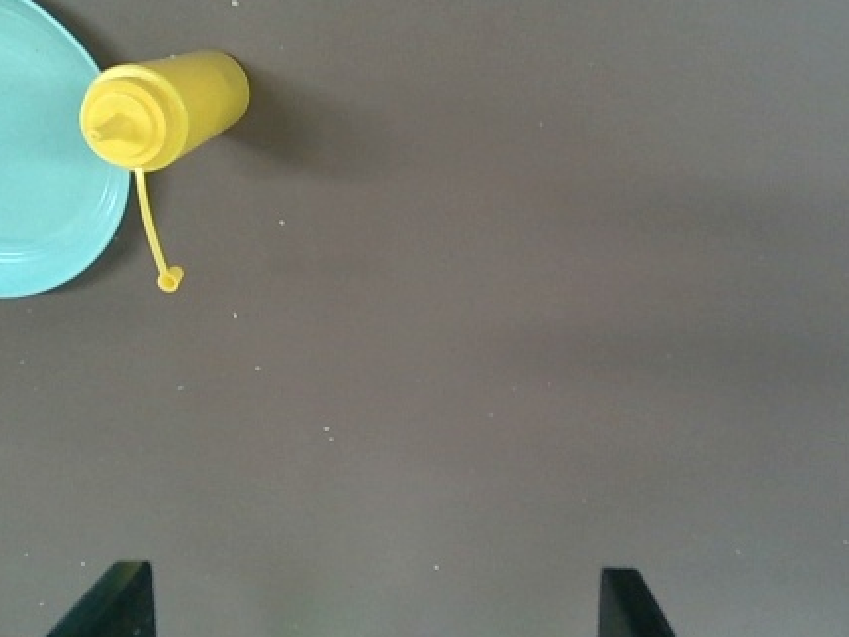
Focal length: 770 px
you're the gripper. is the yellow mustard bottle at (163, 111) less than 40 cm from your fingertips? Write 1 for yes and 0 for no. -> 1
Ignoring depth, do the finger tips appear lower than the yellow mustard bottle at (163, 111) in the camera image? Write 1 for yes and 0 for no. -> 1
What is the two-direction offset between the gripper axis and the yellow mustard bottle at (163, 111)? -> 10.7 cm to the left, 12.5 cm up
